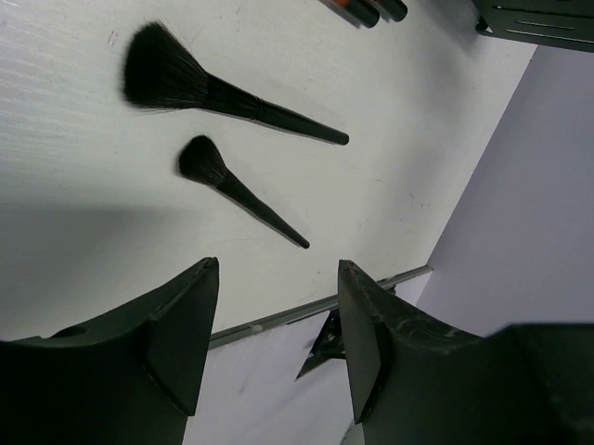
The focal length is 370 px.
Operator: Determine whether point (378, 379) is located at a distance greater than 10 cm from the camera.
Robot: no
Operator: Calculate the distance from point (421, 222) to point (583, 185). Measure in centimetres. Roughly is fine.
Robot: 29
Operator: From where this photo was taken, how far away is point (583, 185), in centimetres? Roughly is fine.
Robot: 60
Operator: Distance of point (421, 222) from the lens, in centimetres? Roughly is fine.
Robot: 58
